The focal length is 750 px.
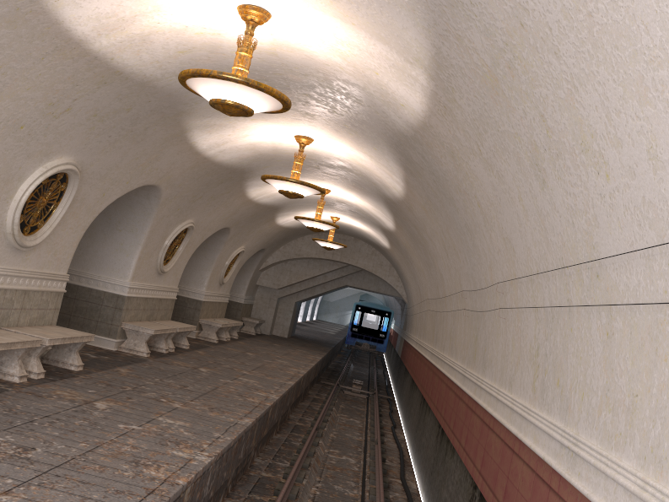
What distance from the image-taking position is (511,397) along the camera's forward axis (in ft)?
20.2

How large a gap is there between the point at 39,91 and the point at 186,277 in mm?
12216

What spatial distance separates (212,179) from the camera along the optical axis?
13.4 m

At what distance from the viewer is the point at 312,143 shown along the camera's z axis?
11719 millimetres

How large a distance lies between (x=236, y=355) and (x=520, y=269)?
1192cm

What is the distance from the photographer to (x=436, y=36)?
503 cm

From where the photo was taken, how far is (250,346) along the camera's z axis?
20.5 m

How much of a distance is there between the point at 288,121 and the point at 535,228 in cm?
587

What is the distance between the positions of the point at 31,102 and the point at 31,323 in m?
3.51

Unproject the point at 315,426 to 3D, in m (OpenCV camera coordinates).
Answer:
(-0.38, 3.46, 14.77)

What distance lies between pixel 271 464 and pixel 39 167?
19.4ft

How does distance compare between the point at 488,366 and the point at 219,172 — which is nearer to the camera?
the point at 488,366

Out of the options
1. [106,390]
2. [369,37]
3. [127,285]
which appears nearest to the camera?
[369,37]

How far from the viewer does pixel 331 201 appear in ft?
58.7

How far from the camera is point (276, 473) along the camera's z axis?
11.2 metres

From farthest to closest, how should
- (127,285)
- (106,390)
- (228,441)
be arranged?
(127,285), (106,390), (228,441)

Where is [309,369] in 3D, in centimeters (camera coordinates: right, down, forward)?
(-60, 280, 1775)

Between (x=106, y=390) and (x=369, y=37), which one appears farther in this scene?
(x=106, y=390)

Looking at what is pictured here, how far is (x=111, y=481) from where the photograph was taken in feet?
18.3

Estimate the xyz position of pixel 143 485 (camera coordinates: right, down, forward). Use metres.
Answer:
(-1.44, 1.77, 5.65)

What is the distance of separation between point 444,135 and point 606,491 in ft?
12.7

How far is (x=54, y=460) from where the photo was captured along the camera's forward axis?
228 inches

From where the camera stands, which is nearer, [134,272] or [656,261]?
[656,261]
